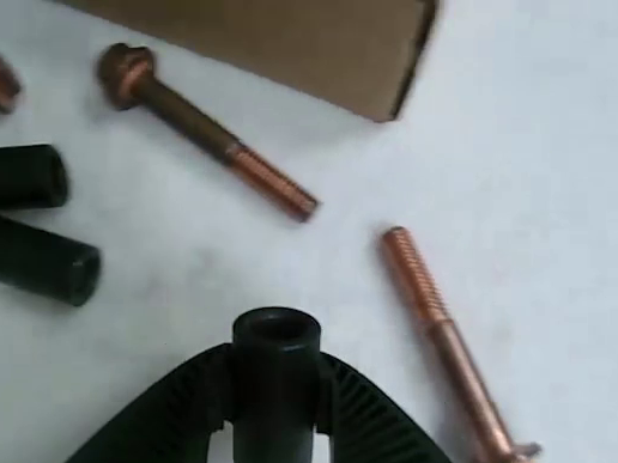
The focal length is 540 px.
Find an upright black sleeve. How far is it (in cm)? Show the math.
Location: (276, 388)
Opposite edges: (236, 396), (320, 396)
Size in pixels = 320 - 236 = 84 px
True size ≈ 1.9 cm
Depth = focal length * true size / size in pixels = 540 * 1.9 / 84 = 12.2 cm
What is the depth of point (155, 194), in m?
0.163
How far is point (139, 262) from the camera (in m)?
0.159
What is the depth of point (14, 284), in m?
0.147
